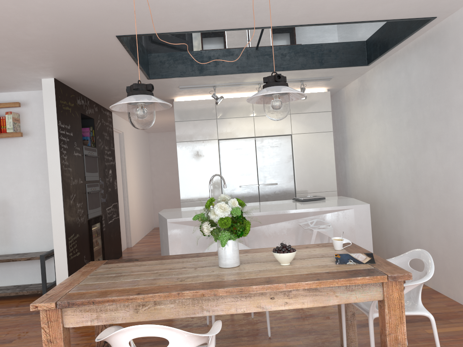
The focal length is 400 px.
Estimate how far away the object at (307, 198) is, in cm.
488.4
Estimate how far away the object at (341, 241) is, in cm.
270.7
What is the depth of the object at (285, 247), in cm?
240.2
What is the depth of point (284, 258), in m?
2.363
